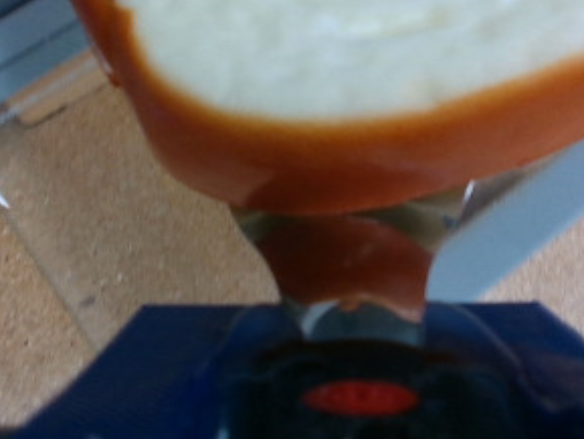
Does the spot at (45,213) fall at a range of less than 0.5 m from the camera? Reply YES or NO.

YES.

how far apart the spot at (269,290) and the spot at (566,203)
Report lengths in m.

About 0.126 m.

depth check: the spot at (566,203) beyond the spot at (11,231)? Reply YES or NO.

NO.

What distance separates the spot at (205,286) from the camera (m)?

About 0.274 m.

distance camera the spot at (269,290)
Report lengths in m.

About 0.276 m.

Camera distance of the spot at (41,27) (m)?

About 0.219 m.

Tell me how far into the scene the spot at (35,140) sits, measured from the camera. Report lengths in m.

About 0.283 m.

